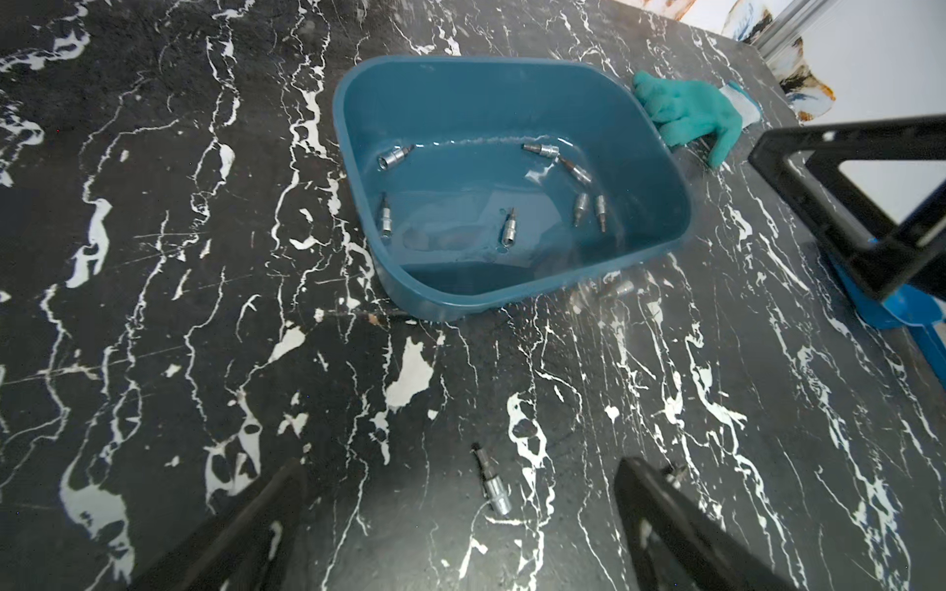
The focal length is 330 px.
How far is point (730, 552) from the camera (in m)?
0.063
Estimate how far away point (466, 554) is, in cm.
18.2
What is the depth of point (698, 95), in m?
0.411
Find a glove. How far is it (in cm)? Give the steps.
Position in the image: (691, 109)
Endpoints: (633, 87), (737, 139)
Span in pixels = sqrt((737 - 633)**2 + (139 - 87)**2) = 116 px
Physical span ~ 13.8 cm
Depth = focal length * physical span / span in pixels = 330 * 13.8 / 116 = 39.3 cm
